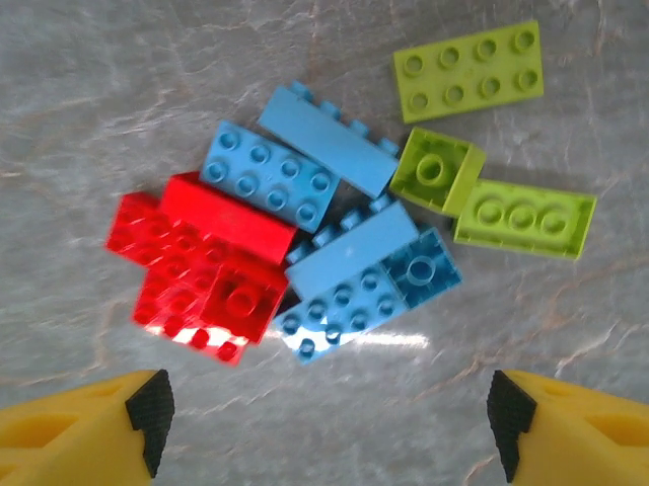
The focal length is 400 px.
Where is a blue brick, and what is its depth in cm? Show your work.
Position in the image: (246, 166)
Edge pixels: (210, 147), (328, 204)
Size in pixels = sqrt((328 - 210)^2 + (204 - 147)^2) = 131 px
Actual size: about 6.3 cm
Distance = focal length * actual size / size in pixels = 400 * 6.3 / 131 = 19.2 cm
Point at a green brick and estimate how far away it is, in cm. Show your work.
Position in the image: (492, 68)
Edge pixels: (397, 87), (540, 58)
Size in pixels = sqrt((540 - 397)^2 + (87 - 58)^2) = 146 px
Actual size: about 6.4 cm
Distance = focal length * actual size / size in pixels = 400 * 6.4 / 146 = 17.5 cm
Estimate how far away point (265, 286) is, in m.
0.187
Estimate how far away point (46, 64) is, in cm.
20.6
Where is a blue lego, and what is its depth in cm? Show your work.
Position in the image: (311, 129)
Edge pixels: (271, 99), (390, 175)
Size in pixels = sqrt((390 - 271)^2 + (175 - 99)^2) = 141 px
Actual size: about 6.2 cm
Distance = focal length * actual size / size in pixels = 400 * 6.2 / 141 = 17.6 cm
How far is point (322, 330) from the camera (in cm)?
20.8
